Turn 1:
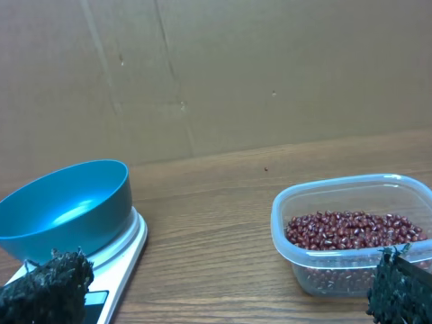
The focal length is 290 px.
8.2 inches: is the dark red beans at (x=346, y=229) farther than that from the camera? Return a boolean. true
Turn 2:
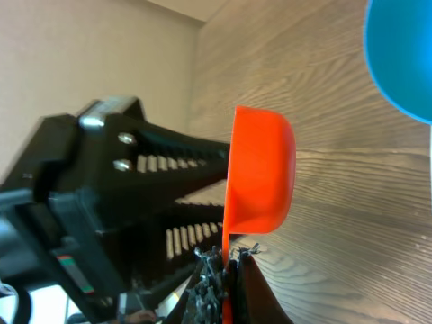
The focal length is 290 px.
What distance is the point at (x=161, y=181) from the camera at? 4.7 inches
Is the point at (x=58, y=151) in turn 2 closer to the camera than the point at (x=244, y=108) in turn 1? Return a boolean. true
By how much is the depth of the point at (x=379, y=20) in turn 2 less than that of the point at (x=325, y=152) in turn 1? 12.9 inches
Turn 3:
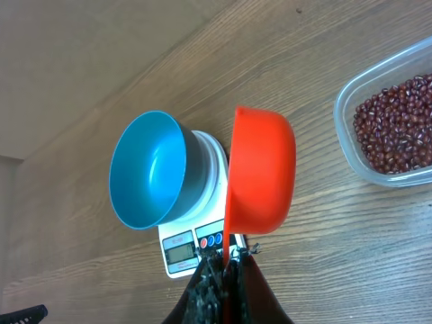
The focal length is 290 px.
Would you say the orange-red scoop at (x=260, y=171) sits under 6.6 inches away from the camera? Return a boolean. true
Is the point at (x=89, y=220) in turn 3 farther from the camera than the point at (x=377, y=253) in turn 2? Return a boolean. true
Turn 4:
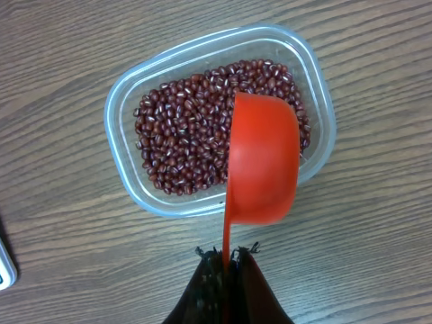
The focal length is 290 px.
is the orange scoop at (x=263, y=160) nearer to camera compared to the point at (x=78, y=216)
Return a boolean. true
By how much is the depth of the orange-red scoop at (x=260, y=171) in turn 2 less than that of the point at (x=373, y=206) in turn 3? 8.6 inches
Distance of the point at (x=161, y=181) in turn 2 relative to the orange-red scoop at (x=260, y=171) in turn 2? 1.7 inches
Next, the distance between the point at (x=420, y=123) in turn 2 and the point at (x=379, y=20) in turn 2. 4.6 inches
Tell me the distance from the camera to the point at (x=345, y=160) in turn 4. 10.3 inches
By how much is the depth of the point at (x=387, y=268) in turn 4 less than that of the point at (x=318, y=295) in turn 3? 2.7 inches
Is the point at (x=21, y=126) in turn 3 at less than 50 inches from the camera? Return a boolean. true
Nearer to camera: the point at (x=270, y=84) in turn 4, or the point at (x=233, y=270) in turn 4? the point at (x=233, y=270) in turn 4
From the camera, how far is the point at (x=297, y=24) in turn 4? 10.2 inches
